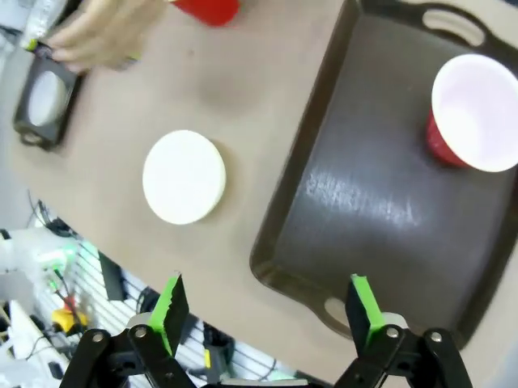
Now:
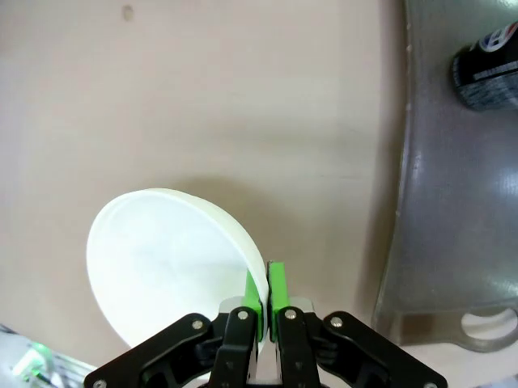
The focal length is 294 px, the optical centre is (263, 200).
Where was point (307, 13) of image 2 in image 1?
[271, 74]
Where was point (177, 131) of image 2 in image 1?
[193, 123]
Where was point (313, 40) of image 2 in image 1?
[270, 90]
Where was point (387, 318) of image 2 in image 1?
[267, 267]
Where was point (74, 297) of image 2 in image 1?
[111, 199]
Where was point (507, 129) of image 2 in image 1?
[394, 166]
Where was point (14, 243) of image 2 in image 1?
[89, 159]
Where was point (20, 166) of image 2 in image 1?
[111, 117]
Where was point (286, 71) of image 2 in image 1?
[251, 105]
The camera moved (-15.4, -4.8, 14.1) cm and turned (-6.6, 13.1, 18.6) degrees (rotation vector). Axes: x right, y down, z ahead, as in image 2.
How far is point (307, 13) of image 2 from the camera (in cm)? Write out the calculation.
In image 1: (271, 74)
Lens distortion: too large to triangulate
Depth ≈ 17.8 cm
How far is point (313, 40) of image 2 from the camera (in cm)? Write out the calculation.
In image 1: (270, 90)
Lens distortion: too large to triangulate
Depth ≈ 18.2 cm
